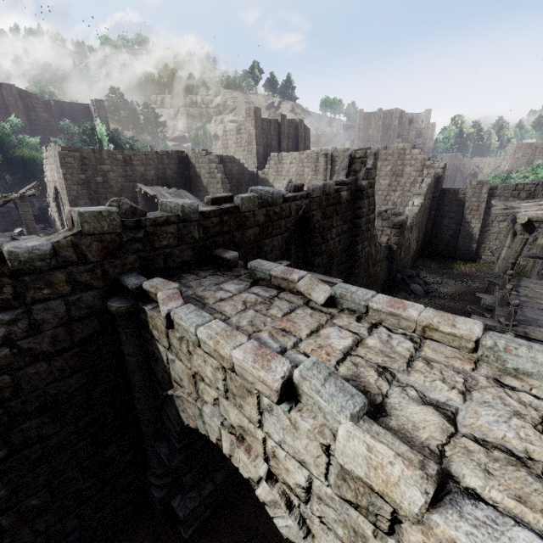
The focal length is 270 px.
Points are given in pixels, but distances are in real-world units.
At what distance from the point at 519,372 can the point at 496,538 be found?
1605mm

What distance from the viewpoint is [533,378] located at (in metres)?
2.42

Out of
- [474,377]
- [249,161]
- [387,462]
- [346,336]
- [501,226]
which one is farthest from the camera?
[249,161]

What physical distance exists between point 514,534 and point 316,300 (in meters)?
2.58

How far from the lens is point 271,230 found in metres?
7.02

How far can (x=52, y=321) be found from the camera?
3.76 meters

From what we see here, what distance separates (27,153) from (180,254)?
33111mm

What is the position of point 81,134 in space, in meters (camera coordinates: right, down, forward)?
(-21.28, -15.31, 30.33)

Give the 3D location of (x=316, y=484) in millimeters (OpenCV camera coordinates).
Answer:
(356, 1700, 2172)

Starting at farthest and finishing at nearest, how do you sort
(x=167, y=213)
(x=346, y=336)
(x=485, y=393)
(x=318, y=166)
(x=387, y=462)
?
(x=318, y=166) → (x=167, y=213) → (x=346, y=336) → (x=485, y=393) → (x=387, y=462)

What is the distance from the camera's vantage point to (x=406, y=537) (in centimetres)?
167

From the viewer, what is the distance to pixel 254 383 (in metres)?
2.36

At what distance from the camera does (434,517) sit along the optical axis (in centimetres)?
150

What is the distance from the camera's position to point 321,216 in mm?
8914

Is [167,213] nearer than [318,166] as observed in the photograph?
Yes

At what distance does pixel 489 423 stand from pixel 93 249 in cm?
487

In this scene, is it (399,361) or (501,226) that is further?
(501,226)

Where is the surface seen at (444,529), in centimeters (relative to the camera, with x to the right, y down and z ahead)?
(93, 139, 147)

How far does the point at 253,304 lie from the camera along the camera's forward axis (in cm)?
388

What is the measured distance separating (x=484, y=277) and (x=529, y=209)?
30.1 feet

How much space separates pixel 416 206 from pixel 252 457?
2141 centimetres

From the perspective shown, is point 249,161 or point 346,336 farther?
point 249,161

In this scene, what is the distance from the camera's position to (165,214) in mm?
4883
